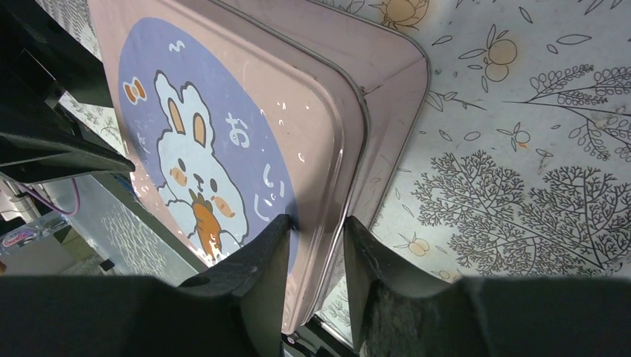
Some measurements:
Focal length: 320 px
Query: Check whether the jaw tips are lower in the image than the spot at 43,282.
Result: Nope.
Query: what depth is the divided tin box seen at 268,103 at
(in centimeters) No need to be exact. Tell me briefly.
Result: About 12 centimetres from the camera.
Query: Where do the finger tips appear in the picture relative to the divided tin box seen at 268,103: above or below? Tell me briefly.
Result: The finger tips appear below the divided tin box seen at 268,103 in the picture.
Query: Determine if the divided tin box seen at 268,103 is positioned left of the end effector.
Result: yep
